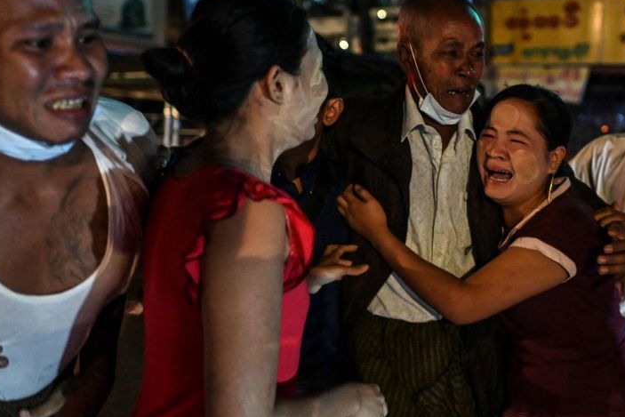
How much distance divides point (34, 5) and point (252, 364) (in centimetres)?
85

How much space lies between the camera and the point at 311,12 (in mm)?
16893

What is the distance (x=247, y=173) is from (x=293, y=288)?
25cm

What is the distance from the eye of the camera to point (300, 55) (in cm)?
163

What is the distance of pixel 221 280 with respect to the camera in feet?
4.43

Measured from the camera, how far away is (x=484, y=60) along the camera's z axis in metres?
2.64

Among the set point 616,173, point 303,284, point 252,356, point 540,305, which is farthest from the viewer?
point 616,173

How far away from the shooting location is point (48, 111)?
1617 millimetres

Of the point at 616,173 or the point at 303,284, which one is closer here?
the point at 303,284

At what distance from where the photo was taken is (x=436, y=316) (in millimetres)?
2342

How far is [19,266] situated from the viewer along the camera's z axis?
5.55ft

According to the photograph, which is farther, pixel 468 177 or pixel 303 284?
pixel 468 177

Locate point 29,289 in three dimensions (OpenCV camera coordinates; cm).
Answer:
(-61, 18, 169)

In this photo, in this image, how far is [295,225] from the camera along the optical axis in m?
1.51

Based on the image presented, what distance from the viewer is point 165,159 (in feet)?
7.33

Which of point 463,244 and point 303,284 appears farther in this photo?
point 463,244

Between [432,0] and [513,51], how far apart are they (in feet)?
38.7

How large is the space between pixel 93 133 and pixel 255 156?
50 centimetres

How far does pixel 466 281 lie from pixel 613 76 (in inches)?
497

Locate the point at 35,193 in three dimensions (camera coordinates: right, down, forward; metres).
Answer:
(-0.62, -0.03, 1.75)

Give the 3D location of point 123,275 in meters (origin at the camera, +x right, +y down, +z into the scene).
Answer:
(-0.46, 0.16, 1.88)

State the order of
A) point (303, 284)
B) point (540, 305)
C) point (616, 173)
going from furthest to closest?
point (616, 173)
point (540, 305)
point (303, 284)

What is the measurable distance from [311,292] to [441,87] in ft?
2.73
